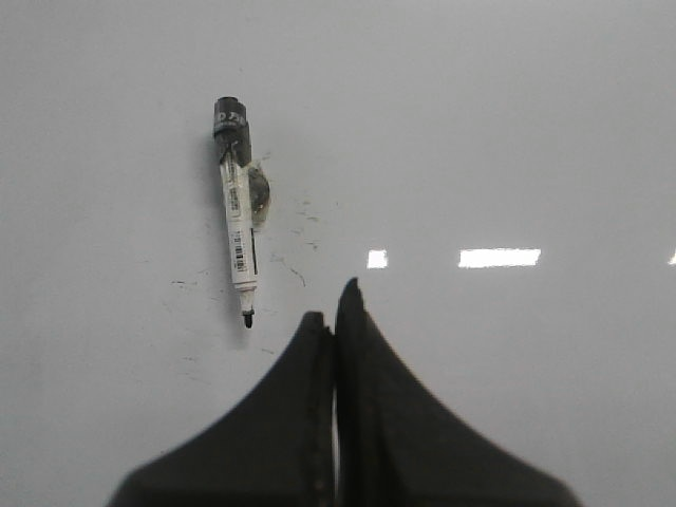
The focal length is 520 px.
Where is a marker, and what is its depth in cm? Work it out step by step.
Position in the image: (230, 127)
Opposite edges: (228, 97), (249, 327)
Size in pixels = sqrt((249 - 228)^2 + (327 - 97)^2) = 231 px
Physical size ≈ 13.7 cm
Distance from the camera = focal length * physical size / size in pixels = 520 * 13.7 / 231 = 30.8 cm
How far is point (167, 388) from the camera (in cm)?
31.7
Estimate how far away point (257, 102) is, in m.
0.338
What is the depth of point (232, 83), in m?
0.339
